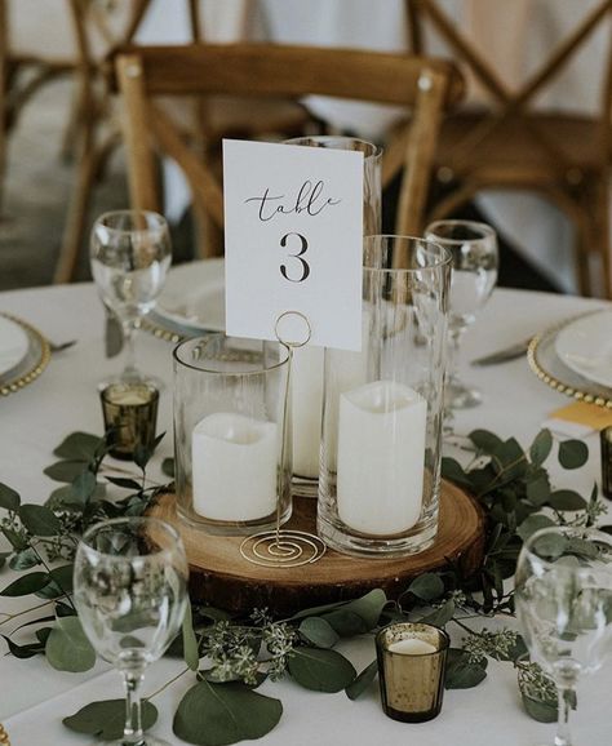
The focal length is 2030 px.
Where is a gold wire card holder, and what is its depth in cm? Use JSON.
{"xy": [284, 538], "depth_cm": 173.5}
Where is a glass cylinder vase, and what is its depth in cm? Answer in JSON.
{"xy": [314, 355], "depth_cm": 182.4}
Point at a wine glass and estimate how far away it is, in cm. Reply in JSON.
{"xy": [465, 292], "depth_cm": 218.4}
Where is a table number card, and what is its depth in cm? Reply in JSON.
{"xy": [293, 240], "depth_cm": 168.3}
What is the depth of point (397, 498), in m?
1.692
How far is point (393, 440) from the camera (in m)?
1.677
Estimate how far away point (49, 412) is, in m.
2.113
